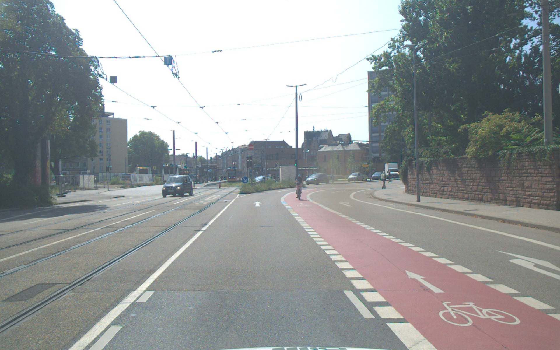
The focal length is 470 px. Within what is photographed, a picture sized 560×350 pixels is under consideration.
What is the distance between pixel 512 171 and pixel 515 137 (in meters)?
1.56

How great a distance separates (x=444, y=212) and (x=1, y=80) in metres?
24.4

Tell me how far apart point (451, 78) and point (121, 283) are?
92.7 ft

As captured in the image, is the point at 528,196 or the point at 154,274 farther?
the point at 528,196

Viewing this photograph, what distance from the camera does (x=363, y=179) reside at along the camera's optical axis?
257 feet

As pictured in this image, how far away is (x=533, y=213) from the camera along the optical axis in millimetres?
17202

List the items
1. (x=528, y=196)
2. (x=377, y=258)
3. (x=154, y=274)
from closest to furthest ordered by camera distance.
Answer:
(x=154, y=274) → (x=377, y=258) → (x=528, y=196)

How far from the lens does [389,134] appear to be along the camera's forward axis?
5193cm

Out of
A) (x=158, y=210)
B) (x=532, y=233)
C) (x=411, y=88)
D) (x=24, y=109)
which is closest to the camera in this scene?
(x=532, y=233)

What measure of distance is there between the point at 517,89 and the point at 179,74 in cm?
1847

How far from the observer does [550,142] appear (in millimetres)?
20332

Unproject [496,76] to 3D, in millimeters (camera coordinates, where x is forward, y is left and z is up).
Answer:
(29777, -13404, 5744)

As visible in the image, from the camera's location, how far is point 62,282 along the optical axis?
6.81m

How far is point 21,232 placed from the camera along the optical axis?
45.2ft

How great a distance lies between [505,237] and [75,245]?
1033cm

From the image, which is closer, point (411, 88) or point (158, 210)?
point (158, 210)

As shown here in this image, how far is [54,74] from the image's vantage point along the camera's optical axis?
2582 cm

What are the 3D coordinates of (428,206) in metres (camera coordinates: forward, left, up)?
(23.41, -7.13, -1.63)

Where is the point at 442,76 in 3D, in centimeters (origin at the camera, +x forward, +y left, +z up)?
(2965, -997, 575)

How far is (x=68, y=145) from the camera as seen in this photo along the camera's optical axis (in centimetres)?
7947

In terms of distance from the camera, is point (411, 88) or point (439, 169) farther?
point (411, 88)

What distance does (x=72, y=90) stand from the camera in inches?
1262

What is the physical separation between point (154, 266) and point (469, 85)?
2603 centimetres
